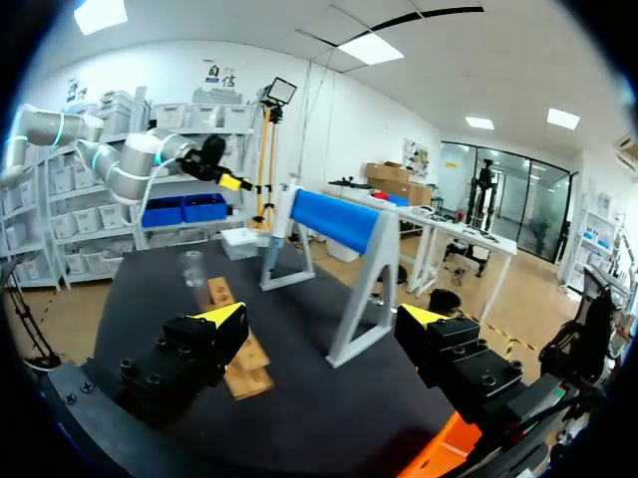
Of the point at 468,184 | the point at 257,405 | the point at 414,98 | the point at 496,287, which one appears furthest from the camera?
the point at 468,184

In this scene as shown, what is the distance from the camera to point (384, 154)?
3676mm

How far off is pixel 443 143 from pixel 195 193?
6118 mm

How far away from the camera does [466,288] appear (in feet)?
6.536

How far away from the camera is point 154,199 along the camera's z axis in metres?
1.682

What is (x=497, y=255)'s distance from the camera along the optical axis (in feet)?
9.948

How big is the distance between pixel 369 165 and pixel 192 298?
3298 mm

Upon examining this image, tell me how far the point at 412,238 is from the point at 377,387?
3.609 m

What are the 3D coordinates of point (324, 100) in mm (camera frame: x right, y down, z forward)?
(16, -1920, 2615)

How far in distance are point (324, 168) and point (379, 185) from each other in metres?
1.022

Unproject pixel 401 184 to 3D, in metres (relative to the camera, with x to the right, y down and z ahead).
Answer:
(1.231, -0.758, 3.111)

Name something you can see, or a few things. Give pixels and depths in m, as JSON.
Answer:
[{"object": "rack", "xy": [252, 356], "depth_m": 0.239}, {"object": "stand", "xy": [333, 225], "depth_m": 0.361}]

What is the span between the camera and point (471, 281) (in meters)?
2.140

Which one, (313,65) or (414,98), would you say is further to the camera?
(414,98)

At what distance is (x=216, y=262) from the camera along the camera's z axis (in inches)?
24.96

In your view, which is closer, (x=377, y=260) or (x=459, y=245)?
(x=377, y=260)

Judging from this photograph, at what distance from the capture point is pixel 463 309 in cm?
162.6

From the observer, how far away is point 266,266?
52.1cm
